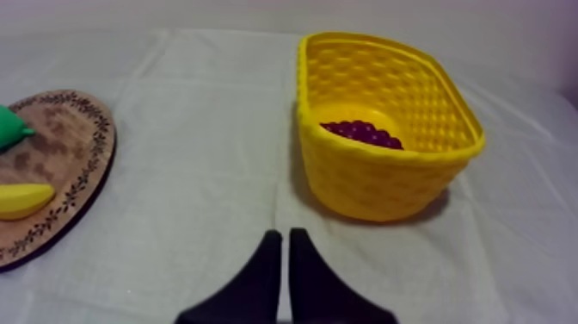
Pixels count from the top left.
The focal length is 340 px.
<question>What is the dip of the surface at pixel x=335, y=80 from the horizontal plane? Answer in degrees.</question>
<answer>84 deg.</answer>
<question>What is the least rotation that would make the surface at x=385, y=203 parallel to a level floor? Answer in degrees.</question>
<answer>82 deg.</answer>
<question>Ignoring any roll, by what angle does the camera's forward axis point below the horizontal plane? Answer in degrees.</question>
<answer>46 deg.</answer>
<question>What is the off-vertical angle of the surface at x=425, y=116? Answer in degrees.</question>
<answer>16 deg.</answer>
